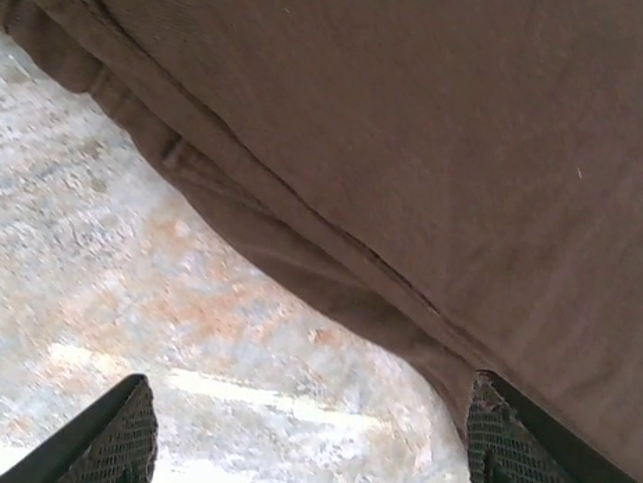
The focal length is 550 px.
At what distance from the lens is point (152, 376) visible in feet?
0.694

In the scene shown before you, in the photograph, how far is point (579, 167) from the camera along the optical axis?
256 millimetres

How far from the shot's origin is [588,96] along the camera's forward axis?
0.252 m

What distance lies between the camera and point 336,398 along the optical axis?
0.246m

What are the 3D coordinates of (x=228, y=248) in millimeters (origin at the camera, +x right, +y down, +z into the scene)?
(-37, 3, 217)

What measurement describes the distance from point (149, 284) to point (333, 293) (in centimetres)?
7.1

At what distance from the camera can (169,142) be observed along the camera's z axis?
0.175m

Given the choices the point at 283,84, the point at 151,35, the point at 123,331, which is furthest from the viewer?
the point at 123,331

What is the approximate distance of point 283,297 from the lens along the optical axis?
0.229 metres

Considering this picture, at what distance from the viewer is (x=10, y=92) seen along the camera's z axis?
7.02 inches

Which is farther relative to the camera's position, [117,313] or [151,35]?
[117,313]

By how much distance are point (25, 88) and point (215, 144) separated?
7.0 cm

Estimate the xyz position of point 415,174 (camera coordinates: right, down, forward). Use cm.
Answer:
(3.7, -2.6, 21.6)

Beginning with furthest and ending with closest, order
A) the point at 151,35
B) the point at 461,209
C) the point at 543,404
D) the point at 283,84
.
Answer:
the point at 543,404
the point at 461,209
the point at 283,84
the point at 151,35

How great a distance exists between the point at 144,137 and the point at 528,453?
0.146 metres

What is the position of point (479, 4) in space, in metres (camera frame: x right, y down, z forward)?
(0.065, -0.098, 0.222)

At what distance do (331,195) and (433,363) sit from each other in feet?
0.305

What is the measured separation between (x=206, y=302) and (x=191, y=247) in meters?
0.023

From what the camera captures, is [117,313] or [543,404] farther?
[543,404]

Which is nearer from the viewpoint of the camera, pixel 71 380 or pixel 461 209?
pixel 71 380

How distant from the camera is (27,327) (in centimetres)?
19.1

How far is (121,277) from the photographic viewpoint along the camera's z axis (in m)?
0.202

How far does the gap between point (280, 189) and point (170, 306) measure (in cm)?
6.6
